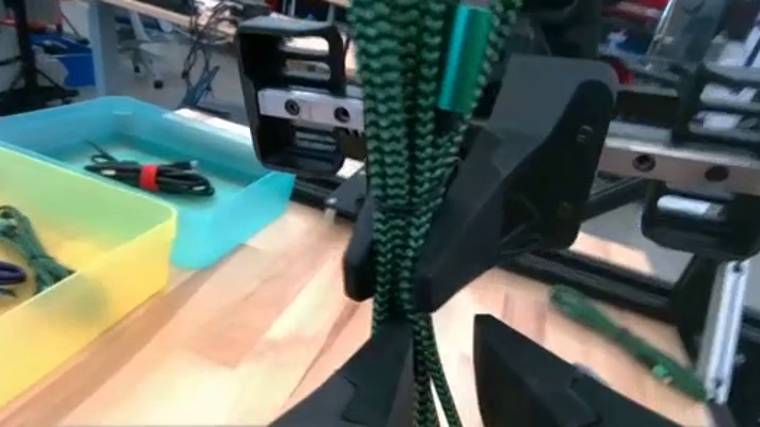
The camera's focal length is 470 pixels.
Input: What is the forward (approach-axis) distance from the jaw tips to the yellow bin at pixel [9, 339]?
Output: ~14.7 cm
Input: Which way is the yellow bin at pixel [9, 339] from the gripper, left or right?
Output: left
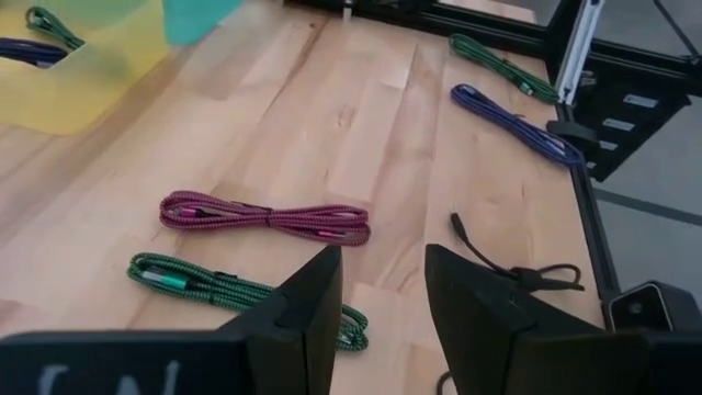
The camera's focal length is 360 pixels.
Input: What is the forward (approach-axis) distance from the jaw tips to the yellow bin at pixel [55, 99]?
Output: ~20.9 cm
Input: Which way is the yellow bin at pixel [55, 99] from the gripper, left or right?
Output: left
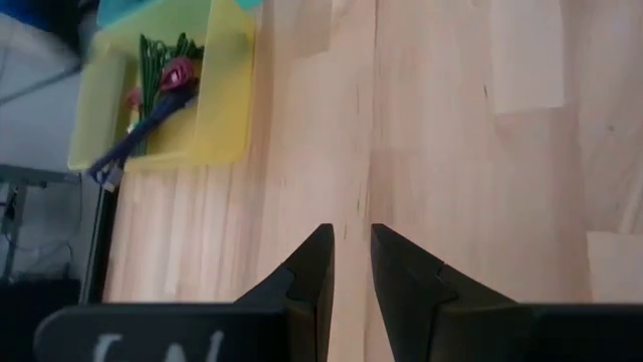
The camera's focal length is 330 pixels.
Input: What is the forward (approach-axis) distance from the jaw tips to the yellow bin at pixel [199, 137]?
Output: ~19.0 cm
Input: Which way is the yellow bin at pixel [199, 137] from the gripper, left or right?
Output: left
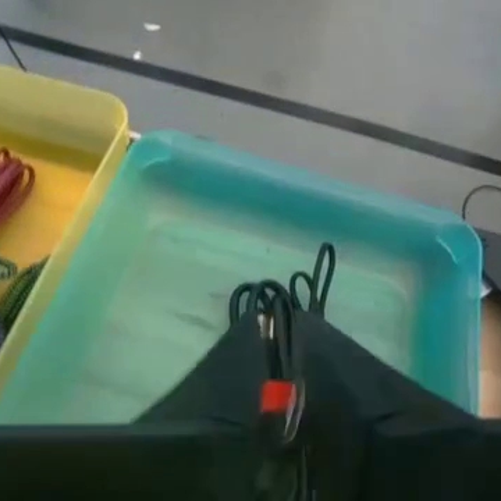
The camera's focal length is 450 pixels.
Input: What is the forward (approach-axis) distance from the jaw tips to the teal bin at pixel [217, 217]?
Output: ~18.2 cm
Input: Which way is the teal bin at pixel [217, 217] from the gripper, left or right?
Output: left
